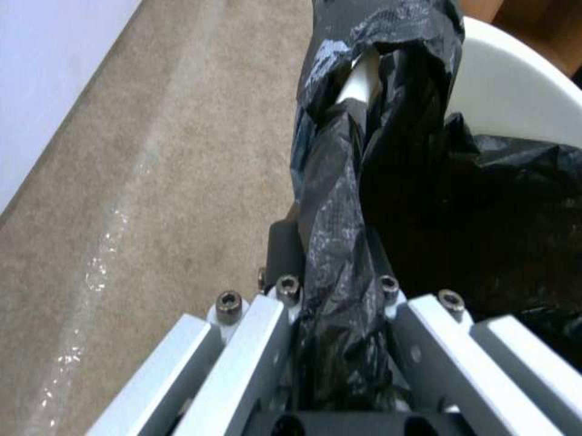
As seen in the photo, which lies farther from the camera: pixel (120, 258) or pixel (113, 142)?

Pixel (113, 142).

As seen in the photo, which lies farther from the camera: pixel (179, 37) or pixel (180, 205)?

Pixel (179, 37).

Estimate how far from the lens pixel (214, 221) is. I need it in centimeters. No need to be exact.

About 56cm.

